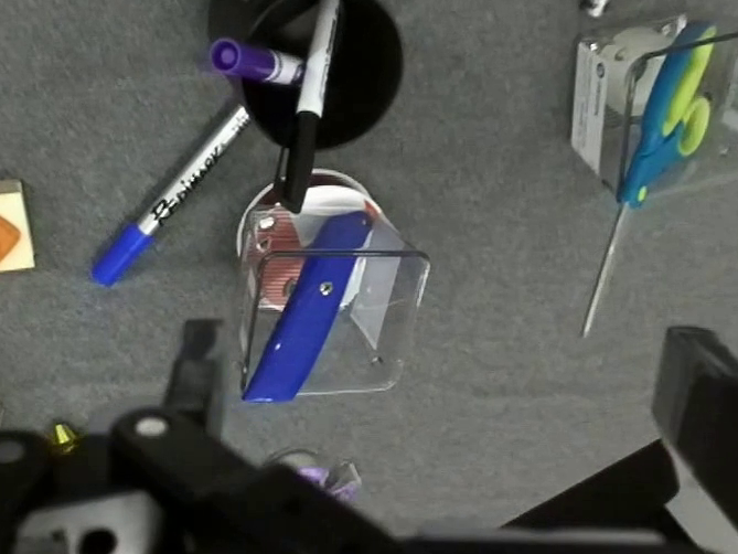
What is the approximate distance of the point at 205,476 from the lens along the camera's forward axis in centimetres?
10.1

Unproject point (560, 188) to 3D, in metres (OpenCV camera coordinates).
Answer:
(0.141, -0.066, 0.614)

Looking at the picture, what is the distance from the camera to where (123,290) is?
0.537 metres

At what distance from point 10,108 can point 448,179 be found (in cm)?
29.2

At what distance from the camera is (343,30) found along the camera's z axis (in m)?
0.431

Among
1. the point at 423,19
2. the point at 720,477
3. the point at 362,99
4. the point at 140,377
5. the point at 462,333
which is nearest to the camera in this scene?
the point at 720,477

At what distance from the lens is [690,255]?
2.317ft

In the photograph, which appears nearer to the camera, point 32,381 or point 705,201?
point 32,381

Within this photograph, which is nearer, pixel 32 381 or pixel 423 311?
pixel 32 381

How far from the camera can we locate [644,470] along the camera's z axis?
0.966 meters

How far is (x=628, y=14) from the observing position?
21.74 inches

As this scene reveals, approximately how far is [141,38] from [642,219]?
1.365 feet

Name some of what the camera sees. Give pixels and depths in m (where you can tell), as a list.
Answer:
- black mug (374,75): 0.411 m
- black-capped marker (311,100): 0.397 m
- purple marker (250,62): 0.341 m
- blue-capped marker (167,201): 0.497 m
- clear square holder (396,330)

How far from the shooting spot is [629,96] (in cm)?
50.3

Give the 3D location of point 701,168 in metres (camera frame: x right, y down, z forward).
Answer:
(0.219, -0.073, 0.560)

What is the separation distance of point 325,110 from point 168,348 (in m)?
0.241

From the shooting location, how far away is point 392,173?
21.97 inches

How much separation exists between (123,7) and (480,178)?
273 mm
